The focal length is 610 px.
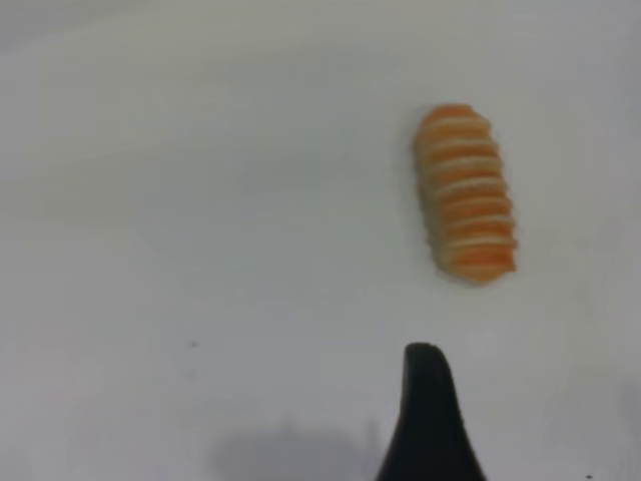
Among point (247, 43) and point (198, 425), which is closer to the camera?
point (198, 425)

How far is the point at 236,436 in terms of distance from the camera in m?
0.44

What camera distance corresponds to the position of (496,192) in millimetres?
468

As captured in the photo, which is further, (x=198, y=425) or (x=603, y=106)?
(x=603, y=106)

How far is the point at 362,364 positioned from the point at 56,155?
12.00 inches

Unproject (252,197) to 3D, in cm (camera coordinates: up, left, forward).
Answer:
(4.1, 6.1, 50.3)

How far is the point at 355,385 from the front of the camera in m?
0.45

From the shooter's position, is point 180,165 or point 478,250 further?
point 180,165

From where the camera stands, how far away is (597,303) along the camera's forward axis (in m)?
0.47

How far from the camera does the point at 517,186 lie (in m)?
0.51

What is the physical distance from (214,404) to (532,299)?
0.829 ft

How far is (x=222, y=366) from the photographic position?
1.499 feet

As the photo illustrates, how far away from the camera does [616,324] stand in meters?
0.47

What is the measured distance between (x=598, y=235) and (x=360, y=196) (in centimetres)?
19.2

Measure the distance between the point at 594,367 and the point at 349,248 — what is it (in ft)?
0.67

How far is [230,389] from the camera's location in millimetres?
451

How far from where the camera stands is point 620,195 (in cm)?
50.5

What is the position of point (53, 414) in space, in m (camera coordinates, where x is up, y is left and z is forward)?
(-0.120, 0.196, 0.445)

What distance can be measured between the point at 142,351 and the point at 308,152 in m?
0.21

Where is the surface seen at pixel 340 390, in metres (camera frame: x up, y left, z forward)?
(-0.105, -0.009, 0.452)

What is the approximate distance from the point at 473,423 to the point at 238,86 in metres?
0.34
